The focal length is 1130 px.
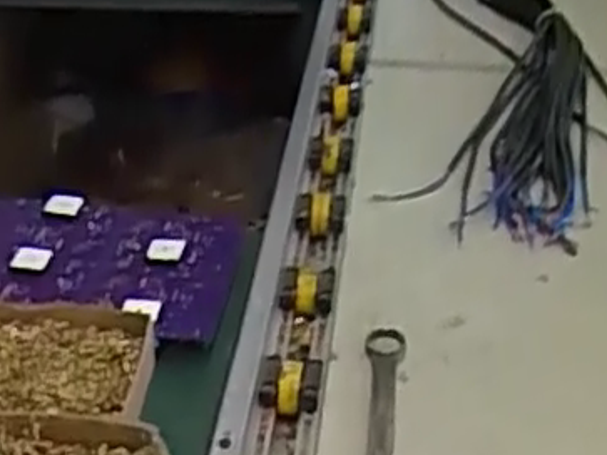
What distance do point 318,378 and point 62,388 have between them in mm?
243

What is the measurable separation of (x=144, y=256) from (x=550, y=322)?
42.2cm

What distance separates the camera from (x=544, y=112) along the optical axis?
166.9 cm

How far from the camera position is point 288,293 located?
1105 millimetres

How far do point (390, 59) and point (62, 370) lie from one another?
1083 mm

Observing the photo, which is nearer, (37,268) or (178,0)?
(37,268)

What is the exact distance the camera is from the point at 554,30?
1.906m

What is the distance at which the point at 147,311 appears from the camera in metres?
0.949

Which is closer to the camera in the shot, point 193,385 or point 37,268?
point 193,385

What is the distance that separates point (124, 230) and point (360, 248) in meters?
0.308

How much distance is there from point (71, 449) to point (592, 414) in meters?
0.501

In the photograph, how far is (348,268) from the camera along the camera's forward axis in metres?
1.225

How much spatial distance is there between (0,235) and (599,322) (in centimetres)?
60.7

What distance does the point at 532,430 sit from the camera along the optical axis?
40.00 inches

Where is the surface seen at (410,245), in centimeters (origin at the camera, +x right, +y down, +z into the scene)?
(12.1, 2.1, 131.6)

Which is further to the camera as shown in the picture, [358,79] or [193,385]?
[358,79]

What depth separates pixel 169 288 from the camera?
39.95 inches

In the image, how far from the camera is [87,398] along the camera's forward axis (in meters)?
0.840

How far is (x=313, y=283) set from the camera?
1.123 m

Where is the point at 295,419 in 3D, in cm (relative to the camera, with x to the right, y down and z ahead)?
(-0.7, 16.8, 98.5)

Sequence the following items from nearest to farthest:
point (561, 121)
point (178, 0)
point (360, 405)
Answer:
point (360, 405), point (561, 121), point (178, 0)

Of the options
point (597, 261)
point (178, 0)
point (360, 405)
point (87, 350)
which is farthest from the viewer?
point (178, 0)

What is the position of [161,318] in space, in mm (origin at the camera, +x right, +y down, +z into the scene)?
(-121, 78, 953)
